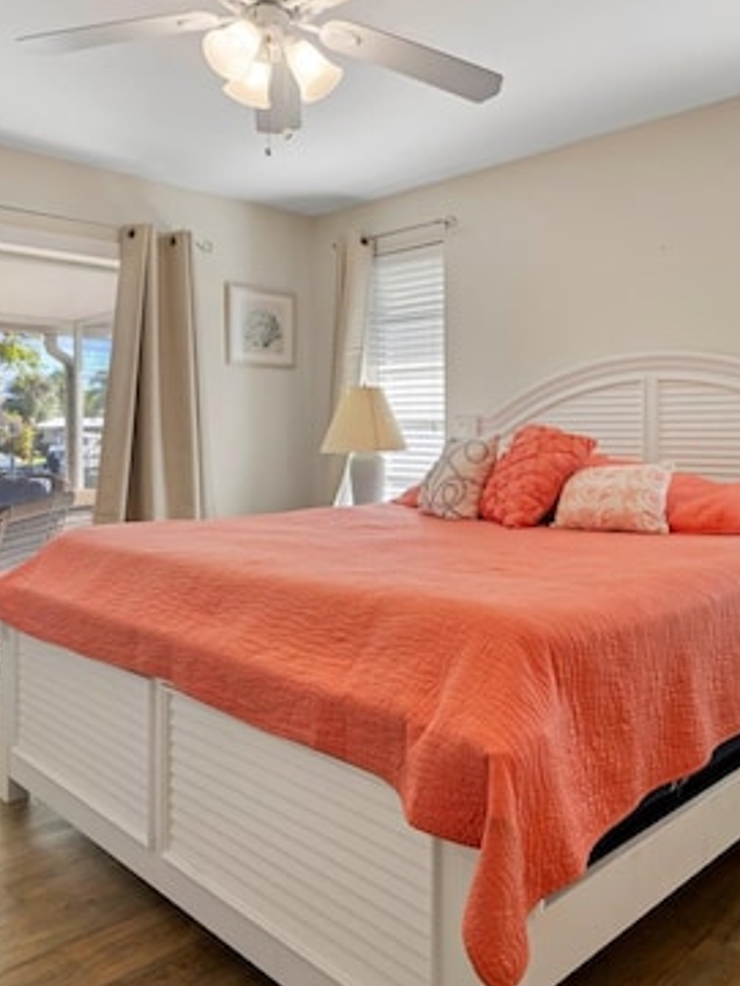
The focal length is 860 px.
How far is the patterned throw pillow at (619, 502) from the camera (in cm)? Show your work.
Edges: (560, 494), (667, 499)
True span: about 36.0 cm
Apparent span = sqrt((667 - 560)^2 + (499 - 494)^2) = 107 px
Depth = focal length * true span / apparent span = 860 * 36.0 / 107 = 289.3 cm
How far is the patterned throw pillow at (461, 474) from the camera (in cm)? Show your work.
Edges: (468, 437), (444, 519)
True span: about 32.7 cm
Apparent span = sqrt((468 - 444)^2 + (519 - 437)^2) = 85 px
Depth = focal length * true span / apparent span = 860 * 32.7 / 85 = 330.8 cm
